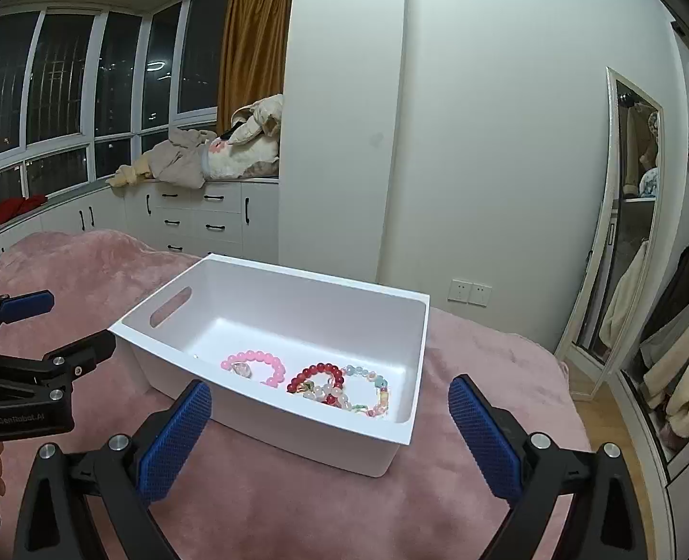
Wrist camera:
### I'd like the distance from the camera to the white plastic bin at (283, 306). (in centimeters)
Somewhere near 35.6 cm.

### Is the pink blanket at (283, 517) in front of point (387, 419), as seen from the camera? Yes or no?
Yes

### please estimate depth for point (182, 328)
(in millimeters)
It's 334 mm away.

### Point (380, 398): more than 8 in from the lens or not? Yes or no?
Yes

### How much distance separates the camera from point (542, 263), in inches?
About 38.0 in from the camera.

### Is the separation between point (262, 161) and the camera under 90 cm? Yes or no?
No

